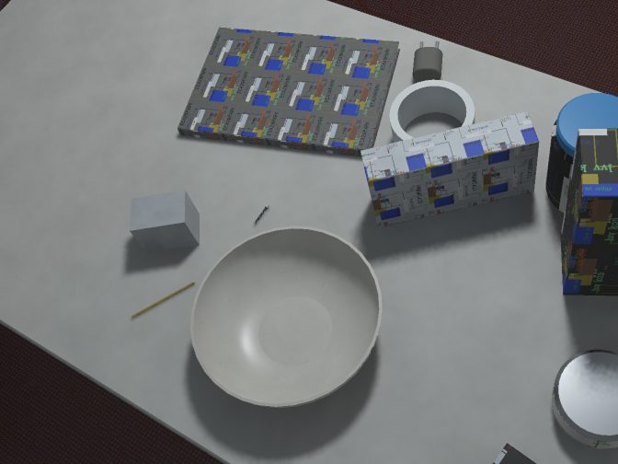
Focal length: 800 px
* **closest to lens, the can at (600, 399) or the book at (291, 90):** can
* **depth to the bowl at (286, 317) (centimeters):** 83.3
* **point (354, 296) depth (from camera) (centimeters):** 81.6
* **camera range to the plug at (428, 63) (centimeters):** 93.8
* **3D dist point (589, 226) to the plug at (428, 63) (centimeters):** 34.6
